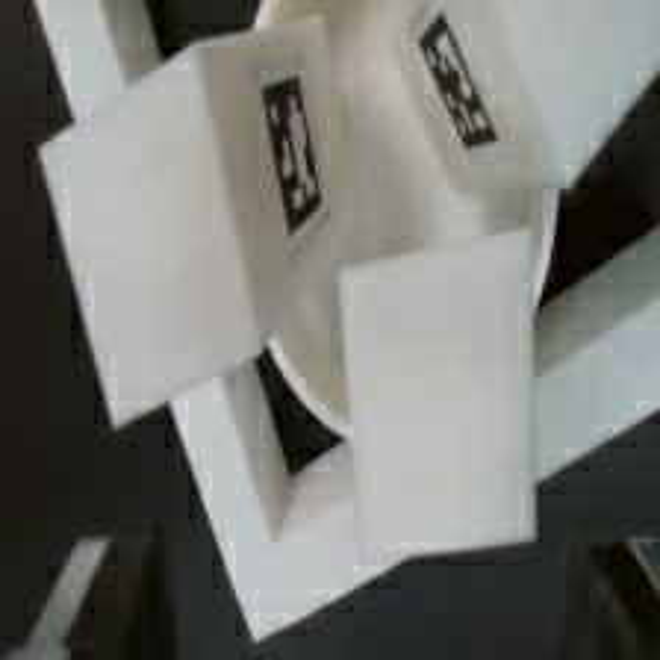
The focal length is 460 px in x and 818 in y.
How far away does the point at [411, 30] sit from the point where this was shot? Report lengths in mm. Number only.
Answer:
126
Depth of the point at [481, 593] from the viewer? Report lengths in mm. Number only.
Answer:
203
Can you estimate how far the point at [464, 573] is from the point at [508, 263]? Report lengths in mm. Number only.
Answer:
137
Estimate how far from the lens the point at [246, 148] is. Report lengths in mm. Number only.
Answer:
98
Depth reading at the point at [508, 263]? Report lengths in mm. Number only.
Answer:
86
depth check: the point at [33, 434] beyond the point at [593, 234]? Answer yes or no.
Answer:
Yes
